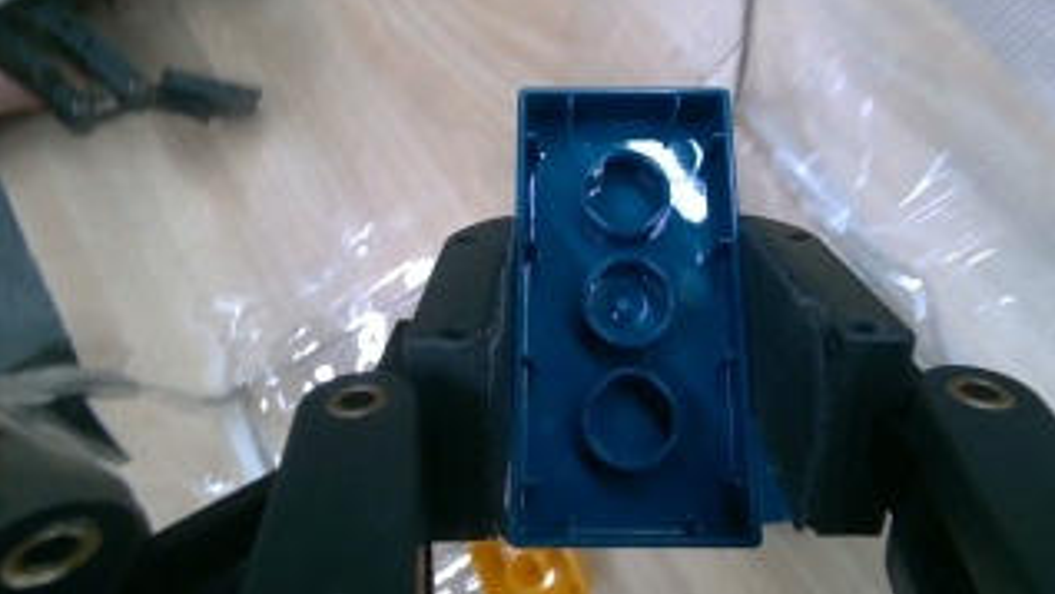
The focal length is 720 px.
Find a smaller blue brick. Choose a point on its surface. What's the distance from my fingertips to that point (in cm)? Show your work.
Where the fingertips would meet: pixel (623, 264), depth ≈ 11.2 cm
Smaller blue brick: pixel (632, 413), depth ≈ 9.2 cm
Forward = object depth - fingertip depth = 9.2 - 11.2 = -2.0 cm
Right of the fingertips ≈ 0.0 cm
Down from the fingertips ≈ 1.8 cm
Straight-line distance = √(forward² + right² + down²) = √((-2.0)² + 0.0² + 1.8²) = 2.7 cm
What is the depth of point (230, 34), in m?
0.341
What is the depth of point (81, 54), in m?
0.278
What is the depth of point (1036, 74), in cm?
13.3
